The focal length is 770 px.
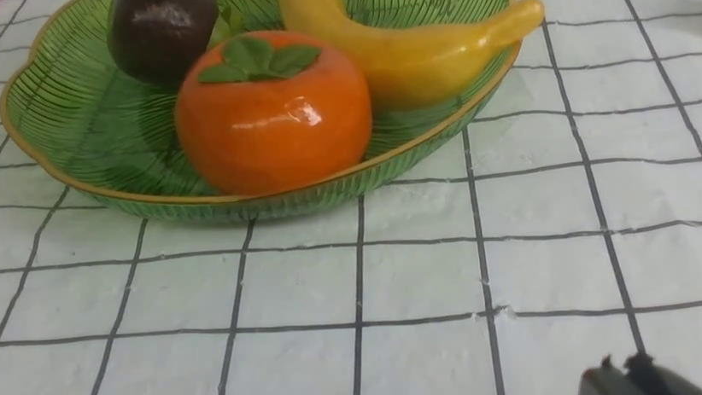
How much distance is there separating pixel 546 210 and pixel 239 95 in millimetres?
132

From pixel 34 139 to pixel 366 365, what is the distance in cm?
19.8

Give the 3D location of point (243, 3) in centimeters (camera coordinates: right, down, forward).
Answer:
(-6.4, -11.5, 46.7)

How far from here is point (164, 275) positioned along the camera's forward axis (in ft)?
1.04

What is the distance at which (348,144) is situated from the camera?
0.31 metres

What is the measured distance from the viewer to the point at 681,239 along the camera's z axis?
29.7 cm

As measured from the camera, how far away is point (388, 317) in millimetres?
285

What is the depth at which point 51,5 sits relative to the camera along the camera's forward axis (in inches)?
21.11

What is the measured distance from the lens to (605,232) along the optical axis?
0.998 ft

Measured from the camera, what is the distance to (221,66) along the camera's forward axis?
310 mm

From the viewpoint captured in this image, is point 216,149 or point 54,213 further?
point 54,213

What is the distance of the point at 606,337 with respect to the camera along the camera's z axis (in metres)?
0.27

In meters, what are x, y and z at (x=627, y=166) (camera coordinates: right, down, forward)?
(0.116, -0.013, 0.332)

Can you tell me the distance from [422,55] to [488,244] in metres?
0.08

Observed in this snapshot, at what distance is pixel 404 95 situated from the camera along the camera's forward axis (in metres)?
0.34

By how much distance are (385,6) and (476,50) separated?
0.488 ft

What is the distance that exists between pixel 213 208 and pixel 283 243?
0.04 metres

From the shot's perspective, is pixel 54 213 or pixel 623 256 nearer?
pixel 623 256

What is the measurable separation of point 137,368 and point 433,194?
14.1 cm

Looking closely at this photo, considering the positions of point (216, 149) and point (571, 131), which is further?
point (571, 131)

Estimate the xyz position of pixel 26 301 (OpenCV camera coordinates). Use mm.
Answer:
(-134, 43, 315)
